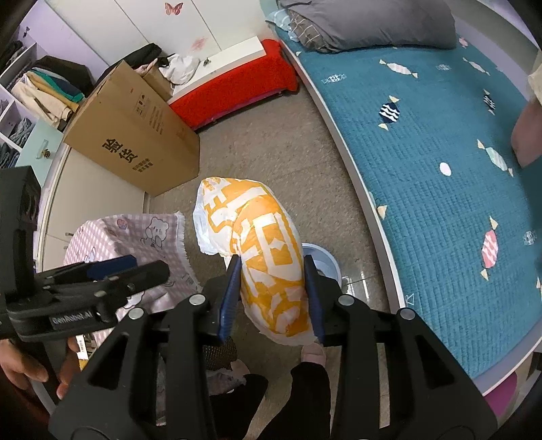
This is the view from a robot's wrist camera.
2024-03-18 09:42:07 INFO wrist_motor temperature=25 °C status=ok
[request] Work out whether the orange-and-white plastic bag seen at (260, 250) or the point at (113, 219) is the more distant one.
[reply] the point at (113, 219)
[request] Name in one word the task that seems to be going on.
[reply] Tidying
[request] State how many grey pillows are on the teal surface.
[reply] There is one grey pillow on it.
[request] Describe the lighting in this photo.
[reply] The room is evenly lit and clear enough to see most objects well.
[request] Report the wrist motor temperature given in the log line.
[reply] 25 °C
